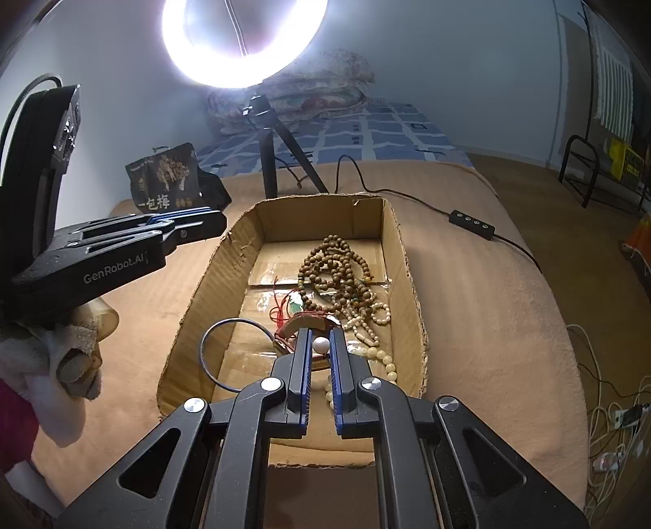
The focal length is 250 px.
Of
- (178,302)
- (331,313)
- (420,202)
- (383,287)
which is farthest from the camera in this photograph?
(420,202)

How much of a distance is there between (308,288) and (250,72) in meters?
0.287

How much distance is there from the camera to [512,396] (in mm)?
150

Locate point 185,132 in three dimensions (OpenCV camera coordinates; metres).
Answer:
(-0.583, -0.599, 0.847)

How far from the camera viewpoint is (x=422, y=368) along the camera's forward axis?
132 millimetres

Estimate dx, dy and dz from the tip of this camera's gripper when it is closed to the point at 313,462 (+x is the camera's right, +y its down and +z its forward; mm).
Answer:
(-5, 64, -26)

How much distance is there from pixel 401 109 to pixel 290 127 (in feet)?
1.953

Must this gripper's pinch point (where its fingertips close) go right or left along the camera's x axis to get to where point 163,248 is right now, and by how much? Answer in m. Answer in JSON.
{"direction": "left", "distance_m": 0.076}

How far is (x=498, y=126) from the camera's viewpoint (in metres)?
1.129

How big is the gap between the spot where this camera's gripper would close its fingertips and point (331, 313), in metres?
0.101

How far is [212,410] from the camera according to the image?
6.3 cm

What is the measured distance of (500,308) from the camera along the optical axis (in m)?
0.213

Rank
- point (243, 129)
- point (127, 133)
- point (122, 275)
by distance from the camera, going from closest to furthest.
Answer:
1. point (122, 275)
2. point (127, 133)
3. point (243, 129)

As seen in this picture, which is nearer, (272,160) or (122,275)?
(122,275)

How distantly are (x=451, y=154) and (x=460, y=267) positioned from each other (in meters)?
0.438

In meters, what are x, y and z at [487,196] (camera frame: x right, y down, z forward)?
(0.304, -0.134, 0.367)

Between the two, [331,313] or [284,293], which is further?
[284,293]

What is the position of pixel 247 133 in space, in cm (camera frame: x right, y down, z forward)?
(-32.6, -61.2, 96.2)

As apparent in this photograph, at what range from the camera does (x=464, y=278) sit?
24.9cm

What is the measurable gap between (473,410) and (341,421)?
0.164m

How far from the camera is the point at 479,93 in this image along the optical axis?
101.6 centimetres

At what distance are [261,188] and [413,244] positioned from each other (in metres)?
0.324

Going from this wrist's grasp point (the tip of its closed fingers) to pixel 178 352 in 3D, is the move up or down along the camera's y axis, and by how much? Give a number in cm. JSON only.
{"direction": "down", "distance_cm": 2.7}

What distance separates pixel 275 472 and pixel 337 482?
4.8 centimetres

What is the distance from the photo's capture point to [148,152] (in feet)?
2.211

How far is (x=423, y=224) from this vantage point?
32.5 centimetres

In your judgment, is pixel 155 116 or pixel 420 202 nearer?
pixel 420 202
